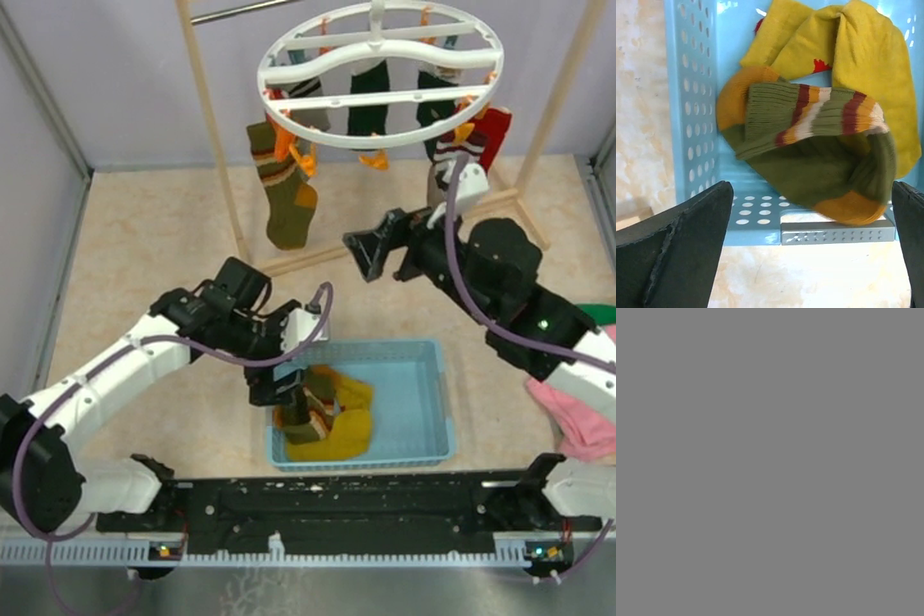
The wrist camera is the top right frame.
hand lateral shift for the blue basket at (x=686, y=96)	Left: 3.2 inches
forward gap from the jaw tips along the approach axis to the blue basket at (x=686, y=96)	2.4 inches
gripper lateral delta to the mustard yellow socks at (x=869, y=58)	Right: 1.9 inches
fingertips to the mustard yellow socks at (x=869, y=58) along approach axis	4.9 inches
